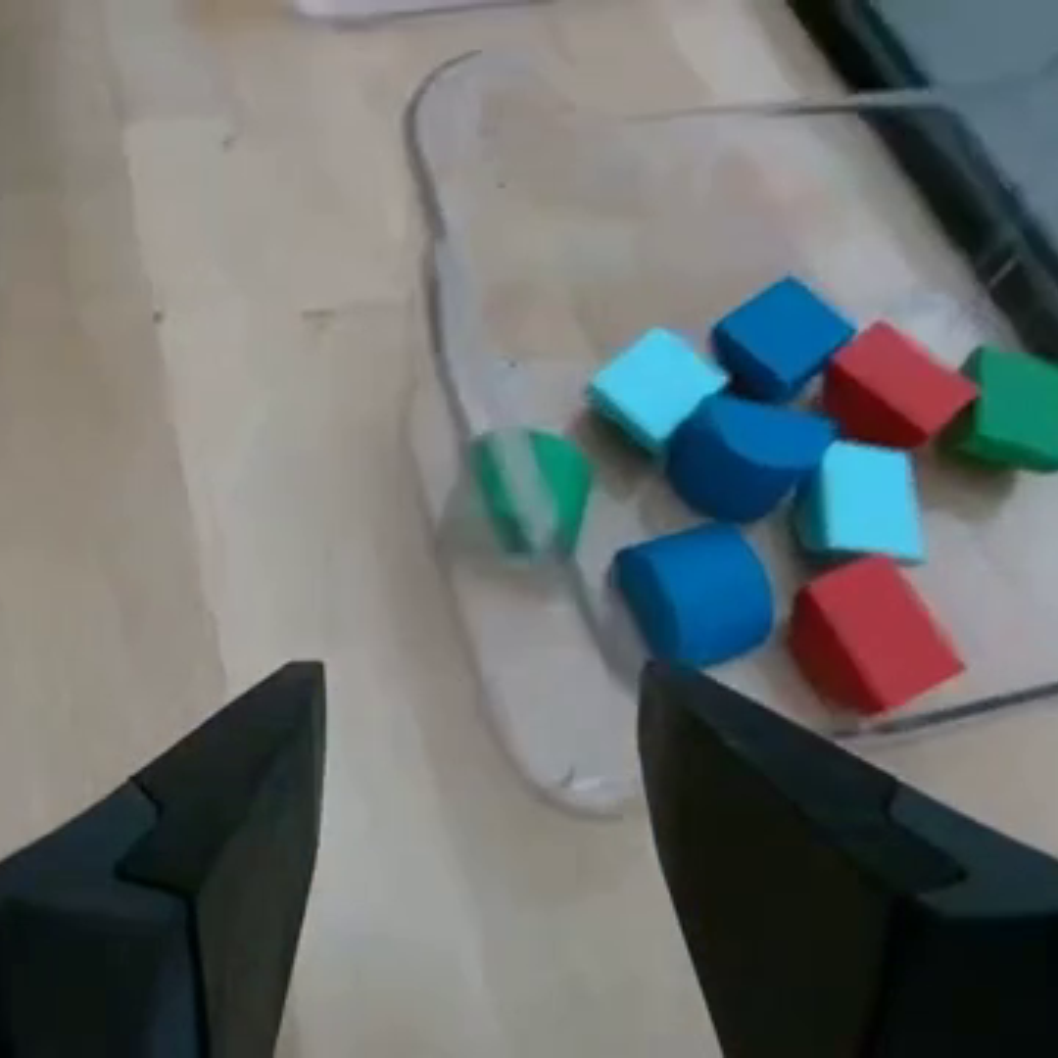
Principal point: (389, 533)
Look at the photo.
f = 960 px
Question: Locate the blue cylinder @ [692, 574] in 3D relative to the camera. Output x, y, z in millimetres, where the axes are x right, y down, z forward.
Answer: (80, 10, 257)

